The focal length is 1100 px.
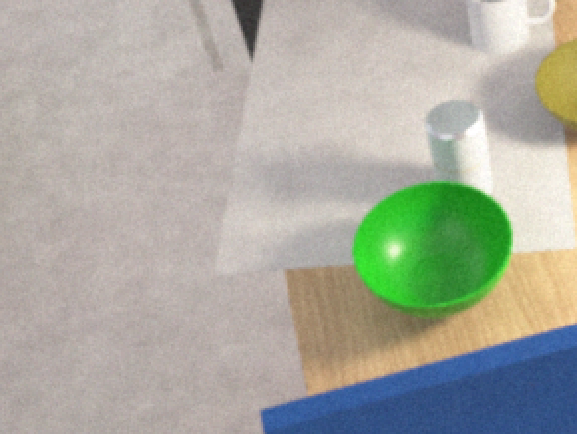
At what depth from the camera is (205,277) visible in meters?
2.251

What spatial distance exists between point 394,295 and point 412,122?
287 millimetres

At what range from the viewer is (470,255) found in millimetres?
1230

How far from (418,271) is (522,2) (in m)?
0.412

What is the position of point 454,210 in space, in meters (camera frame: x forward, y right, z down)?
(1.241, 0.189, -0.008)

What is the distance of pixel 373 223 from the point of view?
4.038ft

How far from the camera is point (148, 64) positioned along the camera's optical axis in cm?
276.1

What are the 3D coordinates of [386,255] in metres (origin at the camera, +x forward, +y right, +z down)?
(1.239, 0.111, 0.044)

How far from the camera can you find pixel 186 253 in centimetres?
230.7

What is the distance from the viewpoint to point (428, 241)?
1253 millimetres

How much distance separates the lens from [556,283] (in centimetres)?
118.6

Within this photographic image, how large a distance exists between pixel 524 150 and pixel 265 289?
0.957 metres

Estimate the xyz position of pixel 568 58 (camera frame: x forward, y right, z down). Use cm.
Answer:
(136.2, 35.3, -20.0)

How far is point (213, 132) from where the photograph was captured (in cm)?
253.9

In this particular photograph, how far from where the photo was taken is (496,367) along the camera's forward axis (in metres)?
0.823
